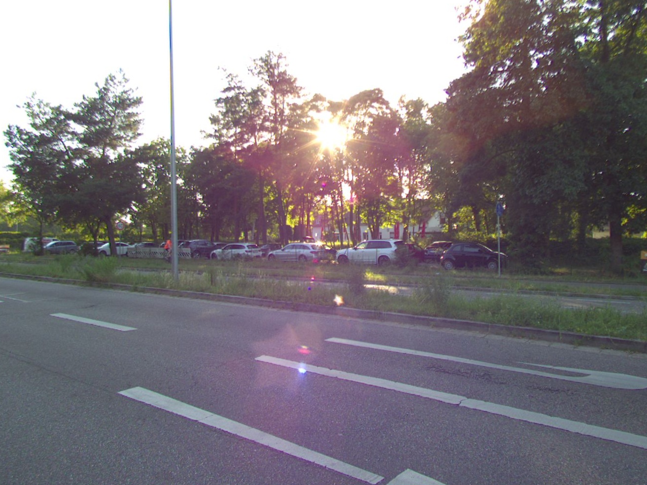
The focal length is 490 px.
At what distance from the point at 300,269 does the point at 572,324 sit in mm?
21637

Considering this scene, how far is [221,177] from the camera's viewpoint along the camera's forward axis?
192 feet

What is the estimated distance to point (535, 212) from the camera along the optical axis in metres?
23.9

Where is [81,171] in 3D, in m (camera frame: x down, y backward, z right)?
(-5.50, -38.54, -19.28)

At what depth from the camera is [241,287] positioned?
39.8 feet

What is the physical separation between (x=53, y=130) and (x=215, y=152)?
65.0ft

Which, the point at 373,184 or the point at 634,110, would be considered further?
the point at 373,184

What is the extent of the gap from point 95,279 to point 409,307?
442 inches

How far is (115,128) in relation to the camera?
3746cm

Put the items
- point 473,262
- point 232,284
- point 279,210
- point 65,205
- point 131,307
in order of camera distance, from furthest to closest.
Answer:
point 279,210 > point 65,205 > point 473,262 > point 232,284 > point 131,307

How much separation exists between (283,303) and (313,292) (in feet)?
2.12

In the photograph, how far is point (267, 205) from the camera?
2430 inches

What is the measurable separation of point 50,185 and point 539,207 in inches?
1345

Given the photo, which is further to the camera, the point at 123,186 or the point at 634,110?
the point at 123,186

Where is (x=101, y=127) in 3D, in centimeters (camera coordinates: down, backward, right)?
(-900, -3913, -1794)

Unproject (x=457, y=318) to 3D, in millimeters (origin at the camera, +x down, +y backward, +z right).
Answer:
(1195, -8064, 2174)

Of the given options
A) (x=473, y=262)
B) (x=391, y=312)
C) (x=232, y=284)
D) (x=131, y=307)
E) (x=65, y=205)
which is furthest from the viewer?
(x=65, y=205)

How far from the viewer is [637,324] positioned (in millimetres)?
7161

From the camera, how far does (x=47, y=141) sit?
123 feet

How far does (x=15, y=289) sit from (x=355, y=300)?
38.7ft

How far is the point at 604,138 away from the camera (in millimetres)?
19013

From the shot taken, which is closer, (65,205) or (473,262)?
(473,262)

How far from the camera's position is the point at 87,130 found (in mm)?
38600
